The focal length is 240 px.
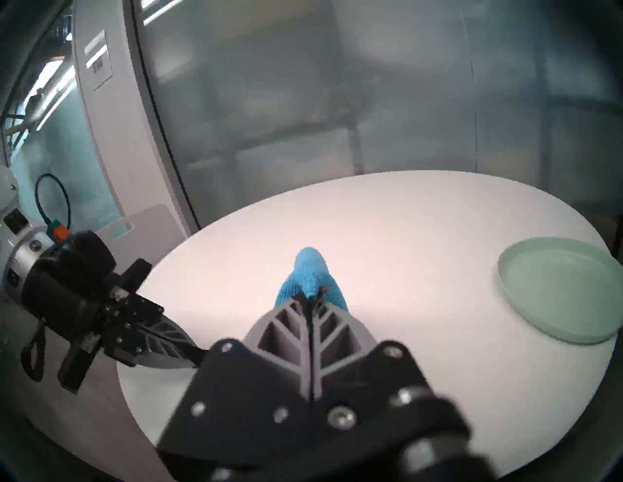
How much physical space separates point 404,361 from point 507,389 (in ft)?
0.59

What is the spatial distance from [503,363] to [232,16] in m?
1.26

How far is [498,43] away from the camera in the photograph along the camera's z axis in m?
0.61

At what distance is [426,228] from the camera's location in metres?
0.41

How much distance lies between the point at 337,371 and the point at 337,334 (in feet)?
0.05

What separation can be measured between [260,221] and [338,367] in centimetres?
59.6

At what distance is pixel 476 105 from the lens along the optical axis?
0.74 m

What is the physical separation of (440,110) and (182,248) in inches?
37.49

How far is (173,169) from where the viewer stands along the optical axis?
1.17m

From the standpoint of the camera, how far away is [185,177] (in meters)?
1.19

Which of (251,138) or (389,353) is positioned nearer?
(389,353)

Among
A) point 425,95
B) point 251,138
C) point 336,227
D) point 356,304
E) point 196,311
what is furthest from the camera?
point 251,138

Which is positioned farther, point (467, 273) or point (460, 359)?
point (467, 273)

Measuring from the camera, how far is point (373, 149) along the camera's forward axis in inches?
35.99

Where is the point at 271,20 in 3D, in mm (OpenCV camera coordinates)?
(-141, -818, 778)

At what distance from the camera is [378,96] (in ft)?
2.69

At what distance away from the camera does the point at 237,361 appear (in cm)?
6.8

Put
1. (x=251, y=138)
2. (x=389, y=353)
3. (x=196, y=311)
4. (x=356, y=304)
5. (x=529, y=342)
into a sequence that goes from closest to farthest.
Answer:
1. (x=389, y=353)
2. (x=529, y=342)
3. (x=356, y=304)
4. (x=196, y=311)
5. (x=251, y=138)

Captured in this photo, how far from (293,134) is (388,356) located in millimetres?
1015

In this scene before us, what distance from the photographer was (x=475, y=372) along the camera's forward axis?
0.17 m

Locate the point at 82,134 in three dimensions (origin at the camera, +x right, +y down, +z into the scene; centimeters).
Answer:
(-149.1, -66.3, 125.9)

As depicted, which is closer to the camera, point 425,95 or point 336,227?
point 336,227

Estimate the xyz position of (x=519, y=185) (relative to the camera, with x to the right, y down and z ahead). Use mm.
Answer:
(510, -121, 495)
